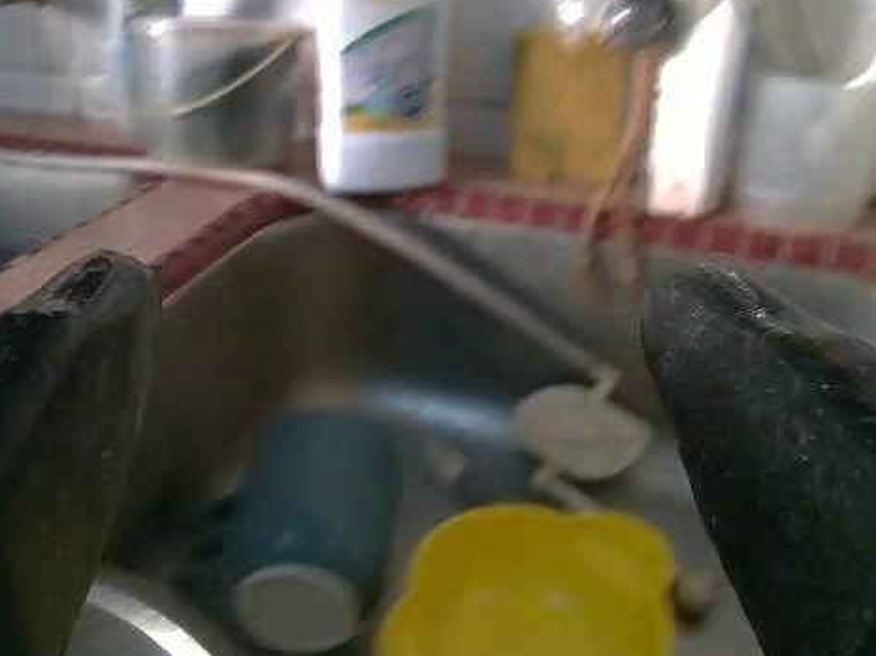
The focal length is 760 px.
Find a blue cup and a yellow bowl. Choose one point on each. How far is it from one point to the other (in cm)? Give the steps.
Blue cup: pixel (302, 536), depth ≈ 34.8 cm
Yellow bowl: pixel (534, 607), depth ≈ 34.7 cm
Difference in the image plane ≈ 11.2 cm
Depth difference = 34.8 − 34.7 = 0.1 cm
Total distance = √(difference in the image plane² + depth difference²) = √(11.2² + 0.1²) = 11.2 cm
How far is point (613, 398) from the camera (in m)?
0.462
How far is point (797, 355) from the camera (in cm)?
7.3
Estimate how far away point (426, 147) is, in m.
0.463
